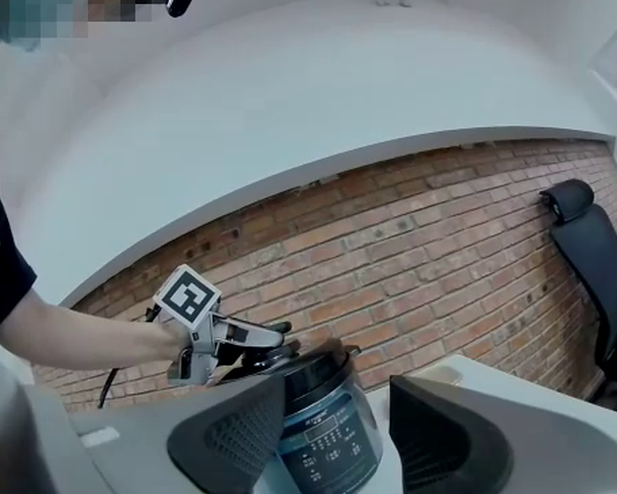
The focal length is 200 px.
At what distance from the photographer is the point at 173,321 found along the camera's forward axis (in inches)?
9.70

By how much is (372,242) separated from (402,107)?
480 mm

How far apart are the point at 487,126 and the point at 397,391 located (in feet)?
3.035

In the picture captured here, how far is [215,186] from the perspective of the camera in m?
0.598

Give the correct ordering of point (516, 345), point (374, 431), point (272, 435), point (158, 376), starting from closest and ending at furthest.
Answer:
1. point (272, 435)
2. point (374, 431)
3. point (516, 345)
4. point (158, 376)

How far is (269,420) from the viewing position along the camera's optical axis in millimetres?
83

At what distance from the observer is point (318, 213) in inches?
26.64

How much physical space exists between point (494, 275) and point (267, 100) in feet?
3.285

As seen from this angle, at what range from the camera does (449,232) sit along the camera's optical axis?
23.38 inches

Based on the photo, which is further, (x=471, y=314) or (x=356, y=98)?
(x=356, y=98)

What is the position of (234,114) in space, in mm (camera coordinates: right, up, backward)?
(-270, 481, -682)

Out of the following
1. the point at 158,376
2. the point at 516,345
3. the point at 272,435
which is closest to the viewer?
the point at 272,435

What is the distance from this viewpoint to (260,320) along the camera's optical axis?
1.984ft

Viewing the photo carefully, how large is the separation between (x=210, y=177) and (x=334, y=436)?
2.289ft

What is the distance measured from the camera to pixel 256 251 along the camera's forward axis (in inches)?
26.45

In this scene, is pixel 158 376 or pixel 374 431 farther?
pixel 158 376

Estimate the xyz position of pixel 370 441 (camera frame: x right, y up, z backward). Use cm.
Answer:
(7.7, -25.9, -19.2)

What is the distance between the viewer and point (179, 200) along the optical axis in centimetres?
60.8

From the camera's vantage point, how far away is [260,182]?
1.926 ft

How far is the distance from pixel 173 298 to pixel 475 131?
97.6 cm

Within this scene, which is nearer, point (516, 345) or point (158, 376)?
point (516, 345)

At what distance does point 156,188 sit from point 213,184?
0.811 feet

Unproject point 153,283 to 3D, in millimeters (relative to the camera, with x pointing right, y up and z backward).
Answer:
(-610, -123, -707)
